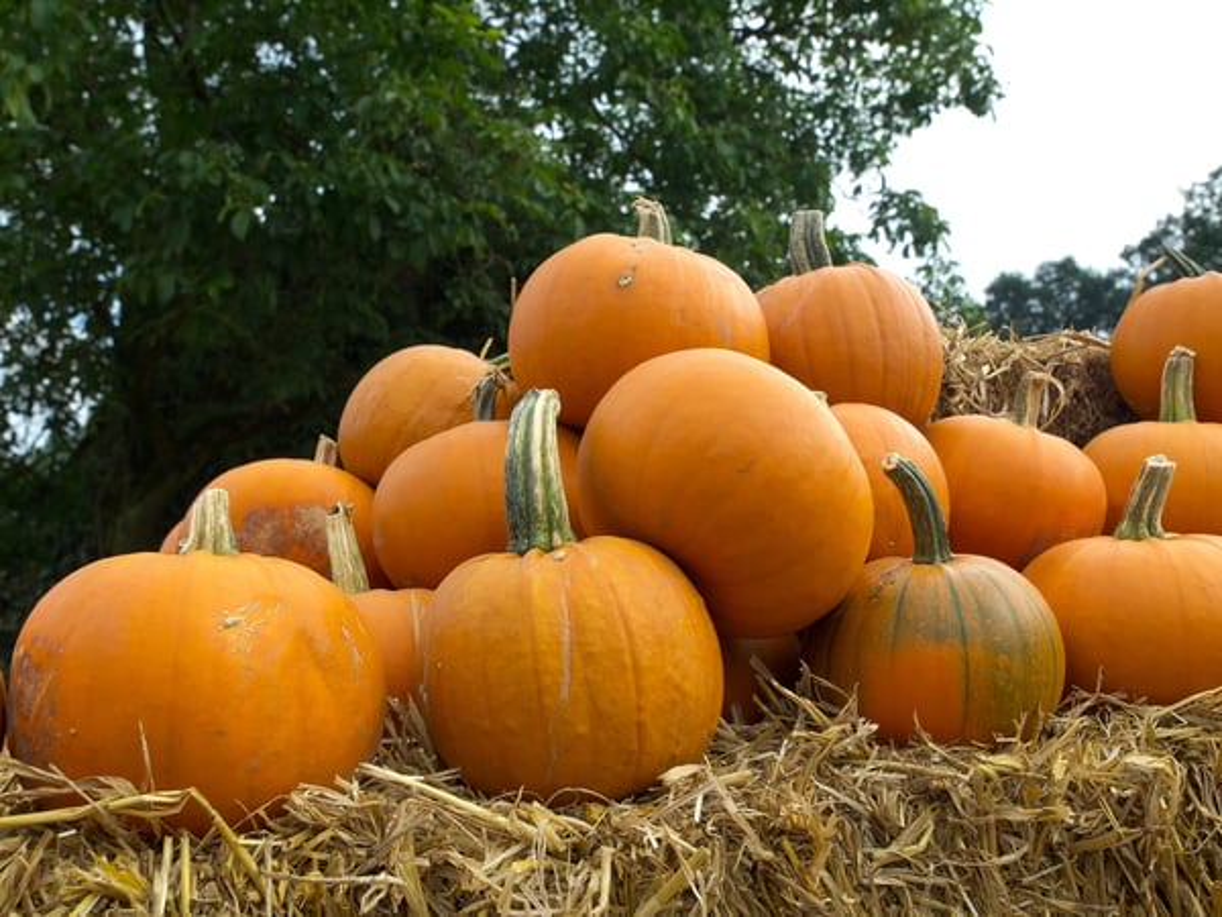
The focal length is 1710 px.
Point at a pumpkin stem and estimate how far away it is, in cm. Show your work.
Location: (534, 475)
Edge pixels: (532, 390), (538, 549)
Size in pixels = sqrt((538 - 532)^2 + (549 - 390)^2) = 159 px
Real size: about 13.7 cm
Distance from the camera = focal length * real size / size in pixels = 1710 * 13.7 / 159 = 147.3 cm
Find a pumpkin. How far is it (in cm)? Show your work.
Location: (565, 646)
Edge pixels: (516, 410), (609, 797)
Size in pixels = sqrt((609 - 516)^2 + (797 - 410)^2) = 398 px
Real size: about 33.0 cm
Distance from the camera = focal length * real size / size in pixels = 1710 * 33.0 / 398 = 141.8 cm
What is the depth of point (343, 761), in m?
1.405
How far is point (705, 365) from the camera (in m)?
1.560
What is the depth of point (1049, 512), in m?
1.941
